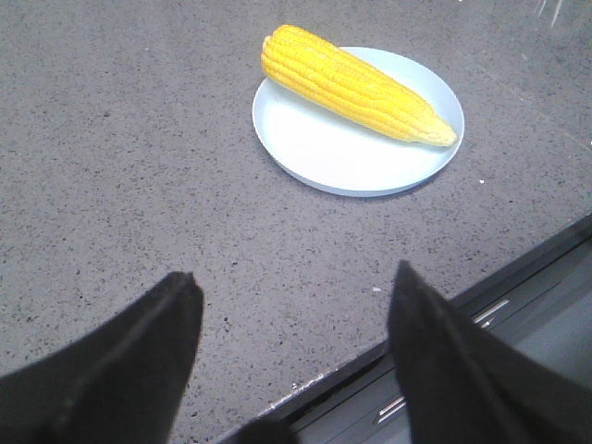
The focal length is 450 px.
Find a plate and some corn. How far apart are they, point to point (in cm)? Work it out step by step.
Plate: at (331, 153), depth ≈ 38.1 cm
Corn: at (301, 60), depth ≈ 38.0 cm
Gap in the image plane ≈ 8.1 cm
Depth gap = 38.1 − 38.0 = 0.1 cm
Straight-line distance = √(gap in the image plane² + depth gap²) = √(8.1² + 0.1²) = 8.1 cm
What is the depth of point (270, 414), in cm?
26.3
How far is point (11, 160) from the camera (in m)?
0.378
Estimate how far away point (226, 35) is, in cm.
48.7
